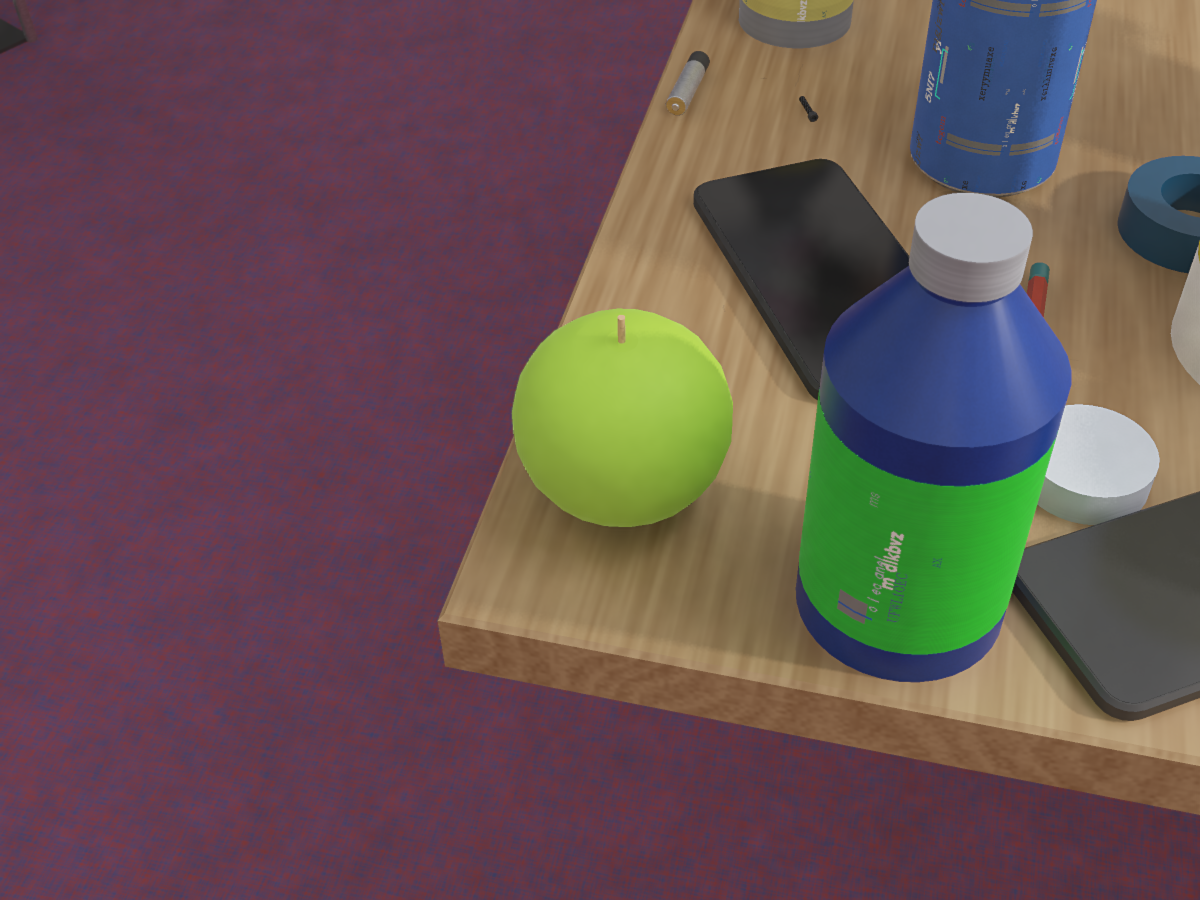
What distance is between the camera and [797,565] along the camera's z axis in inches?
19.58

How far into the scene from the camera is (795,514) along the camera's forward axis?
0.51 m

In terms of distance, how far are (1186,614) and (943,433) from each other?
5.56 inches

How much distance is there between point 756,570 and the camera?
0.50 meters

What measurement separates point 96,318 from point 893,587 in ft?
4.60

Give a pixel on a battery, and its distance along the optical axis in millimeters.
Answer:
(687, 83), 696 millimeters

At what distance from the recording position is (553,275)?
5.540ft

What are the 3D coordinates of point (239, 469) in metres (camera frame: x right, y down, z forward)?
(-0.369, 0.020, 1.478)

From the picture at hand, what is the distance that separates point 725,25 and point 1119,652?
423 mm

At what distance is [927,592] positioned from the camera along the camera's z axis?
430mm

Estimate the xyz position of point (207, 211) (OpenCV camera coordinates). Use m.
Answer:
(-0.487, -0.296, 1.792)

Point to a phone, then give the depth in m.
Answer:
(800, 250), 0.607 m

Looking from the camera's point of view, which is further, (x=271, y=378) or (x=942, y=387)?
(x=271, y=378)

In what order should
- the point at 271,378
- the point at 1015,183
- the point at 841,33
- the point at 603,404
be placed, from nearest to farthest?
the point at 603,404 < the point at 1015,183 < the point at 841,33 < the point at 271,378

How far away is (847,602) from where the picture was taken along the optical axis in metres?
0.45

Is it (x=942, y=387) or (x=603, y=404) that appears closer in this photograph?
(x=942, y=387)

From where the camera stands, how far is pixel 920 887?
114.0 cm

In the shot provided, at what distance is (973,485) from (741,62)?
0.39 meters

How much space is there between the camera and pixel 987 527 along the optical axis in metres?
0.41
